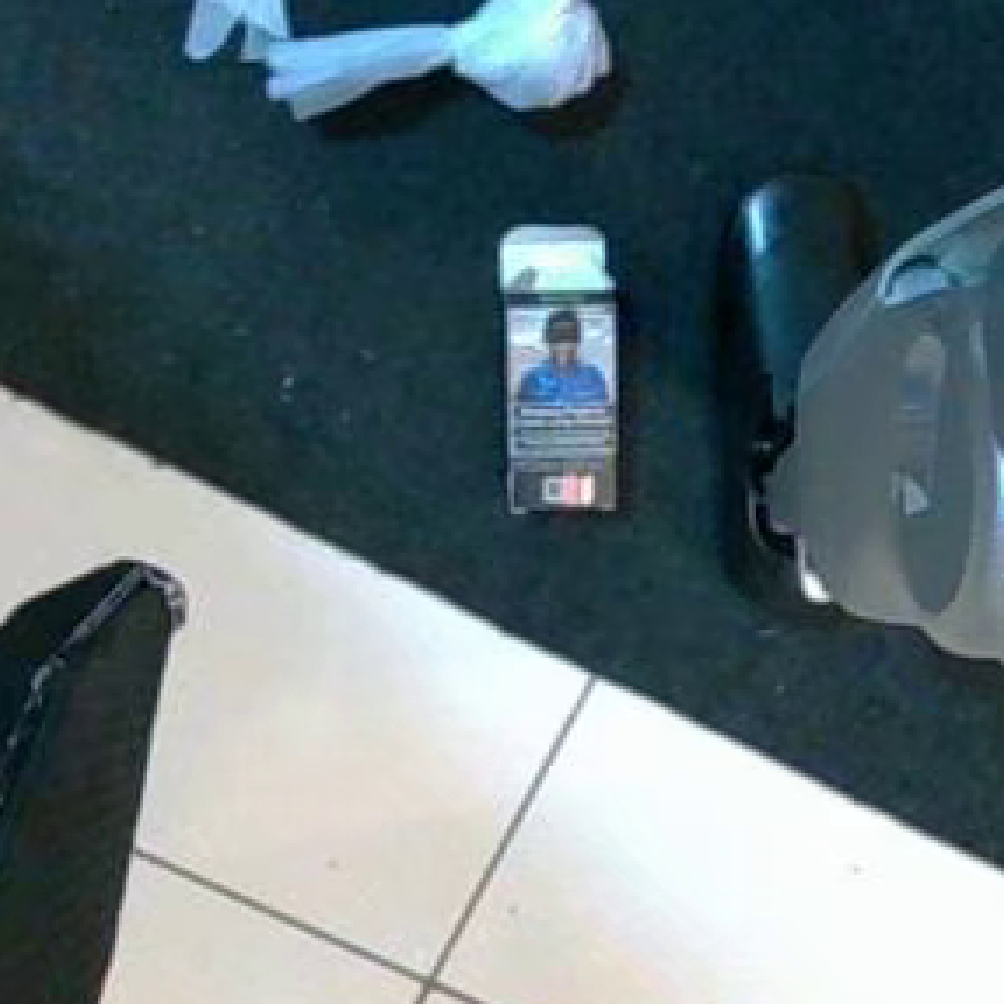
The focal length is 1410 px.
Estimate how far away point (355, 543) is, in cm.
63.7
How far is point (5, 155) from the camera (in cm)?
61.3
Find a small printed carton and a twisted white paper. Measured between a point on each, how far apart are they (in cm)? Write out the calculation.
Small printed carton: at (564, 372), depth ≈ 60.0 cm
Twisted white paper: at (515, 47), depth ≈ 57.1 cm
Offset across the image ≈ 13.3 cm
Depth offset = 60.0 − 57.1 = 2.9 cm
Straight-line distance = √(offset across the image² + depth offset²) = √(13.3² + 2.9²) = 13.6 cm
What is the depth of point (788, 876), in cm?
66.2
